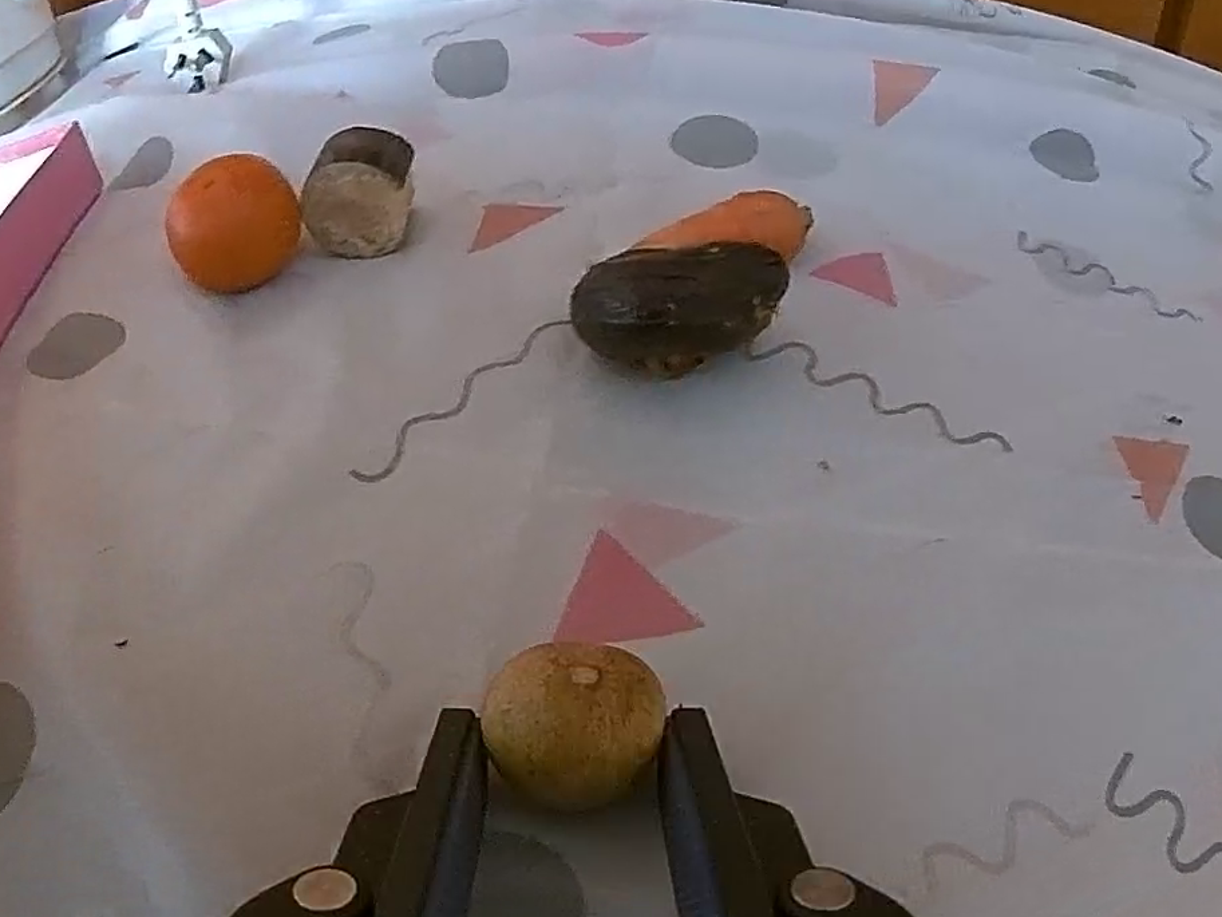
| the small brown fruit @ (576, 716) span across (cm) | 2.6 |
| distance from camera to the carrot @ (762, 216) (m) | 0.208 |
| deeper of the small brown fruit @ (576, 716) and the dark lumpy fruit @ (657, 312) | dark lumpy fruit |
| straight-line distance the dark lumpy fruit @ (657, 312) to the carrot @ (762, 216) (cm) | 6.6 |
